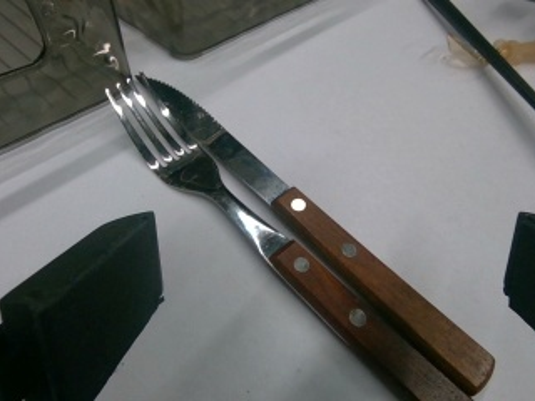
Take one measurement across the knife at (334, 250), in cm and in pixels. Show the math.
Real size ≈ 17.7 cm
Opposite edges: (164, 103), (486, 380)
Apparent size = √((486 - 164)² + (380 - 103)²) = 425 px
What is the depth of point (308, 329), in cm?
12.8
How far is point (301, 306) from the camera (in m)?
0.13
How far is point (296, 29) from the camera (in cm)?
24.4
